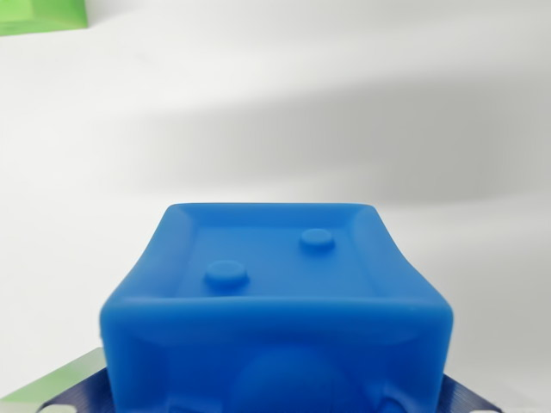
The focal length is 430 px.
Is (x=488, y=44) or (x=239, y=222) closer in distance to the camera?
(x=239, y=222)

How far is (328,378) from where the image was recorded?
75 mm

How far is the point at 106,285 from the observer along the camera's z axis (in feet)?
0.849

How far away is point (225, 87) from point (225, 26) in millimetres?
29

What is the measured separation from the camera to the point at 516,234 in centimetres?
24.6

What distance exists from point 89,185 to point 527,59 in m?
0.237

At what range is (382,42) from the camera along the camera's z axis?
8.55 inches

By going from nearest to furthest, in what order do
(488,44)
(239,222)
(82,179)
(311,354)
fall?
(311,354) < (239,222) < (488,44) < (82,179)

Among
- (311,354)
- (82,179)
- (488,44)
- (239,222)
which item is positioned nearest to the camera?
(311,354)

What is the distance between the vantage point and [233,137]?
23.2 cm

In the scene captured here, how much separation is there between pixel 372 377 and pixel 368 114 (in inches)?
6.82

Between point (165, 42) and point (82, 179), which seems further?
point (82, 179)

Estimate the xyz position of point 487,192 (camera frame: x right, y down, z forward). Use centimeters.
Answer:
(11.2, -0.8, 23.9)

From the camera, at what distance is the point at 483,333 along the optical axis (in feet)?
0.867

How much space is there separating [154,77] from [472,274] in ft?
0.676

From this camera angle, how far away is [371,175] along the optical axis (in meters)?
0.237

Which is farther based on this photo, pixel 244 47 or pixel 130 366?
pixel 244 47

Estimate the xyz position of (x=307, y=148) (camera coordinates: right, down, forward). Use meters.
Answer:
(0.014, -0.032, 0.233)

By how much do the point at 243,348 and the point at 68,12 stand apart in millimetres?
194

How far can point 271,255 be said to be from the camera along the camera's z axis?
0.287ft

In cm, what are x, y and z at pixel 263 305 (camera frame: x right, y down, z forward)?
(-0.3, 1.6, 7.0)

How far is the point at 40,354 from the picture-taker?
0.273 metres

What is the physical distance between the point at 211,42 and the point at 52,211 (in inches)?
5.06
